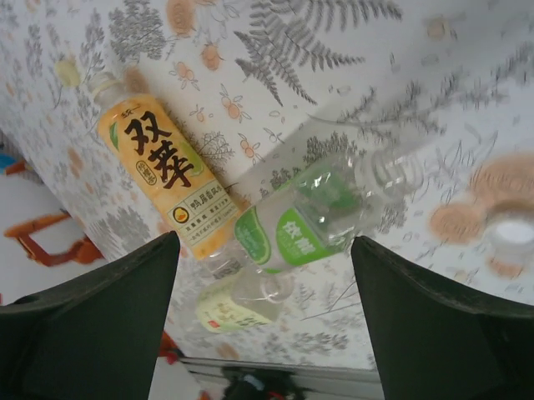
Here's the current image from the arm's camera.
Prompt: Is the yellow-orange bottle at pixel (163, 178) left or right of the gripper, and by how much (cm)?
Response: left by 9.0

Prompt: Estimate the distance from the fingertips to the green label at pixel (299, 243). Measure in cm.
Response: 7.4

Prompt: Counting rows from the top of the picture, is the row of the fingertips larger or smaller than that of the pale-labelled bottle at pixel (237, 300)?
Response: smaller

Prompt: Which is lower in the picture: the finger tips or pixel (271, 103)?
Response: the finger tips

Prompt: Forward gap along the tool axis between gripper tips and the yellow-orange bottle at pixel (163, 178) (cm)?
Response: 11.5

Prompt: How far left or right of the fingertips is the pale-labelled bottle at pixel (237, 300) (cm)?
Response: left by 2.9

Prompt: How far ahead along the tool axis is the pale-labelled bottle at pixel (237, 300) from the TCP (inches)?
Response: 2.0

